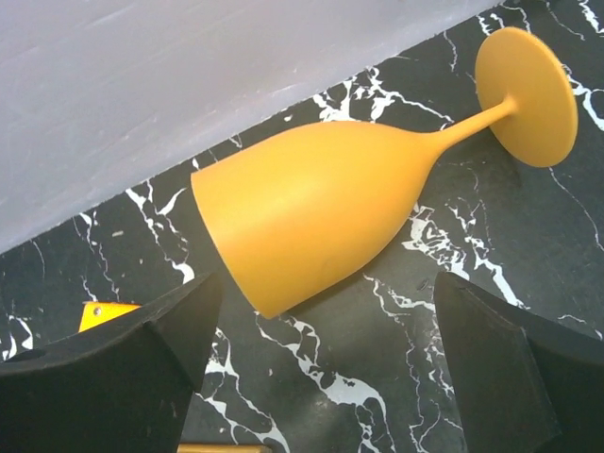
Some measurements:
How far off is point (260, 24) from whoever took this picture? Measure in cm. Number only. 22.6
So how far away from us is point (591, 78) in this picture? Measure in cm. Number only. 24.3
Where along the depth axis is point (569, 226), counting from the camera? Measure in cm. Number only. 21.8
